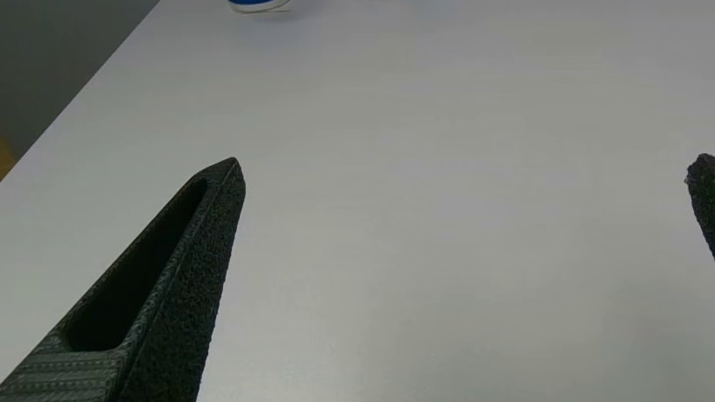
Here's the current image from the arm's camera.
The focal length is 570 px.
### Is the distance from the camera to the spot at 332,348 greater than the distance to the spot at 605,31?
Nope.

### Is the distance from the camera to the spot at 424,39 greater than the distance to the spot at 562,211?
Yep.

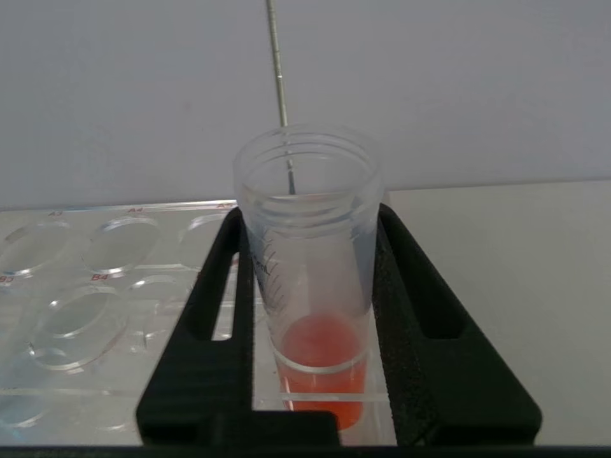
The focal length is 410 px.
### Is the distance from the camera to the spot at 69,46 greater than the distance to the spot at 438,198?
Nope.

